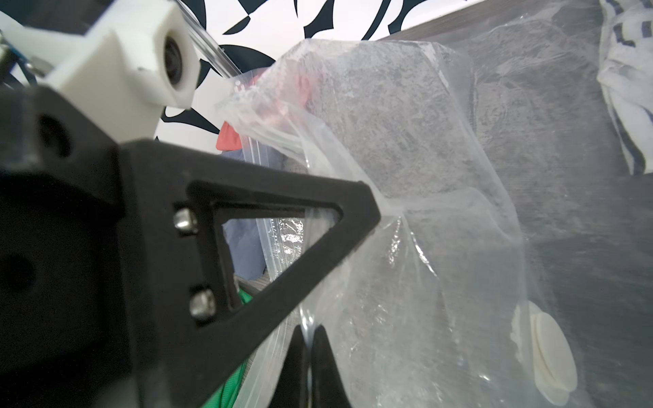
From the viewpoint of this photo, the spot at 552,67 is 22.7 centimetres away.
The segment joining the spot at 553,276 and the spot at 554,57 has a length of 20.5 centimetres.
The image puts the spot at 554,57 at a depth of 22.9 centimetres.
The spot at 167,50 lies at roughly 8.6 centimetres from the camera.
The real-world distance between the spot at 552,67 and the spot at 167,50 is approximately 33.2 centimetres.
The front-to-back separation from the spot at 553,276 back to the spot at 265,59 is 37.4 centimetres.
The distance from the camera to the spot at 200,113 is 57.8 centimetres.
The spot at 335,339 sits 21.5 centimetres from the camera.
